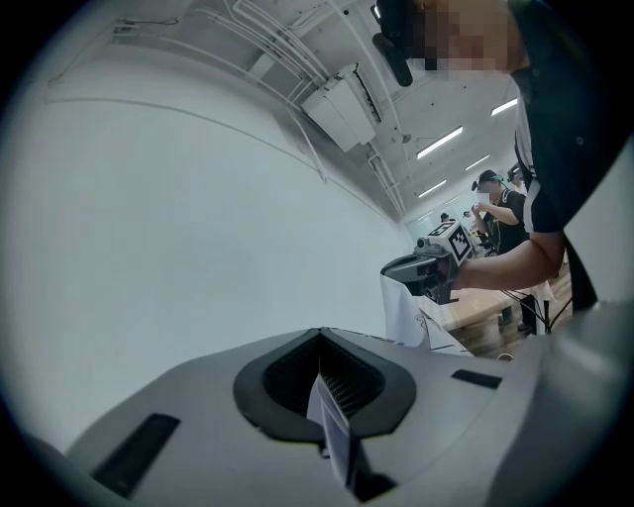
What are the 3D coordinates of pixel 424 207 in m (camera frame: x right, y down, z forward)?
(4.175, -1.814, 4.981)

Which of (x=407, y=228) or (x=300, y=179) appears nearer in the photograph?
(x=300, y=179)

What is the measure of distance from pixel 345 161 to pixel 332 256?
2.792 meters

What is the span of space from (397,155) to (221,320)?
4.839 metres

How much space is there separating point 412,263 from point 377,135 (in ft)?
11.888

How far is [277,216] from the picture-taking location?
54.9 centimetres

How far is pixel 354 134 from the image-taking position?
5.288ft

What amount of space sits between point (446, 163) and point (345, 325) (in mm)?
7006

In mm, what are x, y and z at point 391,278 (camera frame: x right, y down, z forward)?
(133, 45, 249)

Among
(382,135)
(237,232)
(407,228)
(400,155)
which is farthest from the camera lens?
(407,228)

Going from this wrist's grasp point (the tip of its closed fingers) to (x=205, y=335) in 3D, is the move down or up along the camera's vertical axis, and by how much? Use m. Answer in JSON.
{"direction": "down", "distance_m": 0.103}

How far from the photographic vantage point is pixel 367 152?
7.549ft

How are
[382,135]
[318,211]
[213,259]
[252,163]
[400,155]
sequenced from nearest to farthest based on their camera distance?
[213,259] → [252,163] → [318,211] → [382,135] → [400,155]

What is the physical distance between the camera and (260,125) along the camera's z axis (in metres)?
0.799

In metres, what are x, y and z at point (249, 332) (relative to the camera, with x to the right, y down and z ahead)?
(-0.151, 0.174, 0.292)

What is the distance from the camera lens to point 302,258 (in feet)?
1.786

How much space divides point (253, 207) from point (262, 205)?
4.4 centimetres

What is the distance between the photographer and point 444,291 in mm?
236

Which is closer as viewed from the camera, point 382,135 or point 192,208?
point 192,208

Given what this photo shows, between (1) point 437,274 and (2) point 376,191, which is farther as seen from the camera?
(2) point 376,191

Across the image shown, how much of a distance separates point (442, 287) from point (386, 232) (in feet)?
7.905

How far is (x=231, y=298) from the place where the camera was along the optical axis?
300 millimetres

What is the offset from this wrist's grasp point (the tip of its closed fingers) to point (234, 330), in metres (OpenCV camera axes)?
(-0.184, 0.109, 0.162)

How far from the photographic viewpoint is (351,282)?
2.415 ft

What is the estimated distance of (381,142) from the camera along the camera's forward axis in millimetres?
2781

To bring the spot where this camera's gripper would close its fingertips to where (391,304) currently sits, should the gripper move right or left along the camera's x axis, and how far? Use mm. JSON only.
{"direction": "right", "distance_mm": 105}

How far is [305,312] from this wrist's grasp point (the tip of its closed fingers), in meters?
0.356
